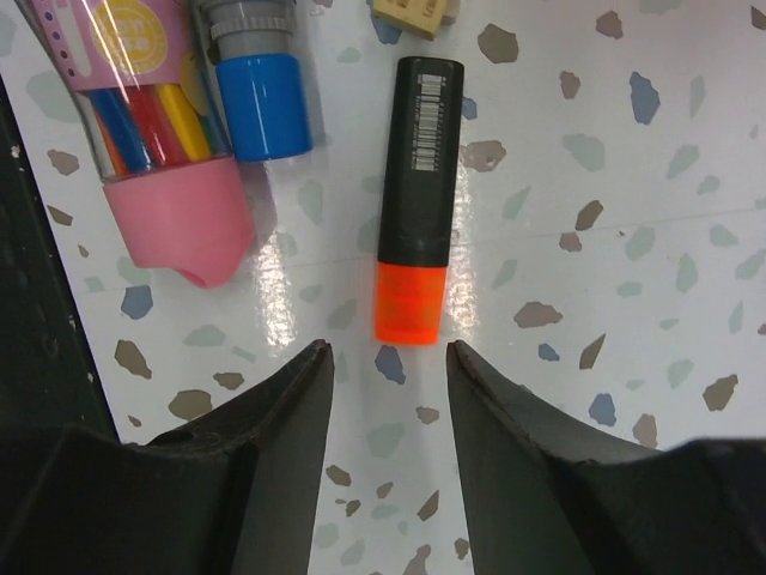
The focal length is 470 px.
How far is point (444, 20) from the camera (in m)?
0.167
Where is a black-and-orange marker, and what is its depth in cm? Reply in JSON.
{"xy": [424, 140], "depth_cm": 16.7}
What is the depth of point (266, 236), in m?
0.186
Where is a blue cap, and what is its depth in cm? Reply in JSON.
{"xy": [261, 86], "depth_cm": 14.7}
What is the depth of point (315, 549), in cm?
23.1
